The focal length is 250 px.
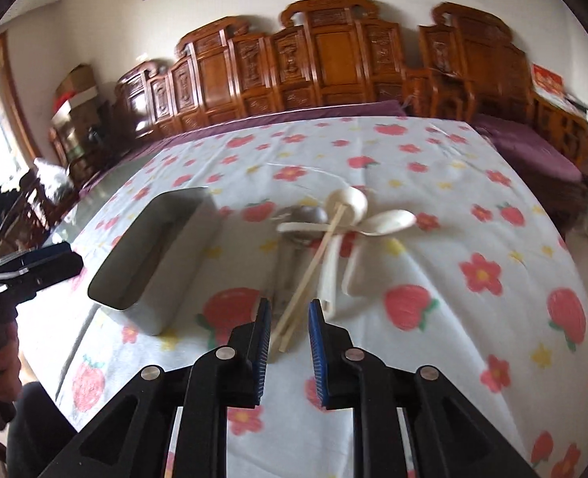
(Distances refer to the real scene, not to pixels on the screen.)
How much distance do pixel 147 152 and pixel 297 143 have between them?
1276 millimetres

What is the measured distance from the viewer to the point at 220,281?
0.268 meters

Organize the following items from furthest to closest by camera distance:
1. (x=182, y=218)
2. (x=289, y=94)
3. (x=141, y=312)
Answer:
(x=289, y=94), (x=182, y=218), (x=141, y=312)

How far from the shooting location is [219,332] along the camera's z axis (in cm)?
22.0

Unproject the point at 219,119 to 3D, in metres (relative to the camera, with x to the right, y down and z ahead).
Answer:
(-0.449, -0.728, 1.313)

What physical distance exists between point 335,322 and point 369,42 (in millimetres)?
1306

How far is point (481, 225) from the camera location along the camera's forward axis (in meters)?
0.250

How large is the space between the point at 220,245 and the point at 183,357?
6.11 inches

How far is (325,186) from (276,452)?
341 mm

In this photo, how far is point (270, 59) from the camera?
1.064m

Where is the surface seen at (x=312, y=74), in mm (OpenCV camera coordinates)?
(98, -850, 1062)

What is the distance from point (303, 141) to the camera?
51.6 cm

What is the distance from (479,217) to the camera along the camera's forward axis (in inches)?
10.25

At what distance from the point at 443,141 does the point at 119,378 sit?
67.9 centimetres

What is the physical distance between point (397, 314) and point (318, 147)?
378 mm

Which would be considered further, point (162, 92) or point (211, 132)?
point (162, 92)

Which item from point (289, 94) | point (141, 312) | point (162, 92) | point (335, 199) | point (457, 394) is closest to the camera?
point (457, 394)

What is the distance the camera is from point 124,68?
3.940 feet

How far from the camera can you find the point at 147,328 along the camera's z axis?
0.701 feet

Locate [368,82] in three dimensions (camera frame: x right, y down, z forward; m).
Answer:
(0.374, -0.788, 1.014)

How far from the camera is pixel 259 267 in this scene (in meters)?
0.273

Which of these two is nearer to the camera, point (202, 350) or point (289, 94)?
point (202, 350)

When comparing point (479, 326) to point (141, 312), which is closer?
point (479, 326)
